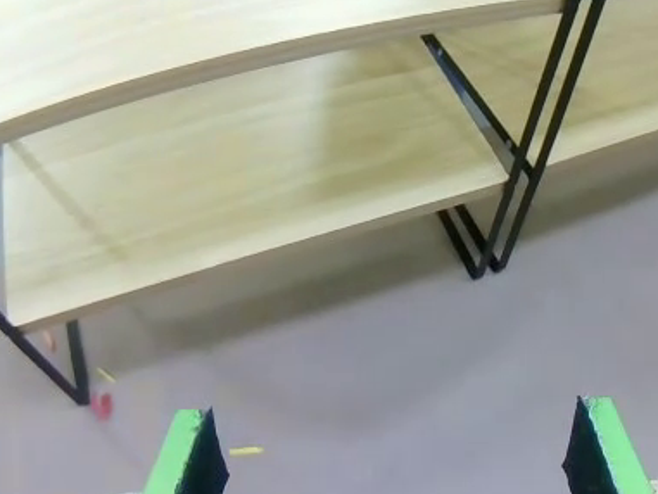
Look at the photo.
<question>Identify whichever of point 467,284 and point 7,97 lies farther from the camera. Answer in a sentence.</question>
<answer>Comparing how far point 467,284 and point 7,97 are from the camera, the farther is point 467,284.</answer>
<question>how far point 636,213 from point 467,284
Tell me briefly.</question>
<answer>The straight-line distance between point 636,213 and point 467,284 is 0.226 m.</answer>
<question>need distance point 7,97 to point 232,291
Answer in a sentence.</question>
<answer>A string stretched from point 7,97 to point 232,291 would measure 0.350 m.</answer>
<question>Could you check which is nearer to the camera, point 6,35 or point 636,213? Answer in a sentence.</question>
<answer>Comparing point 6,35 with point 636,213, the nearer to the camera is point 6,35.</answer>
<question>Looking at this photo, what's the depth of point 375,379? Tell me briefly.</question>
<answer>The image puts point 375,379 at a depth of 0.558 m.</answer>
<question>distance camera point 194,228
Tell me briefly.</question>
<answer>Point 194,228 sits 0.454 m from the camera.</answer>
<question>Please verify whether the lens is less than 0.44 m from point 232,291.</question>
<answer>no</answer>
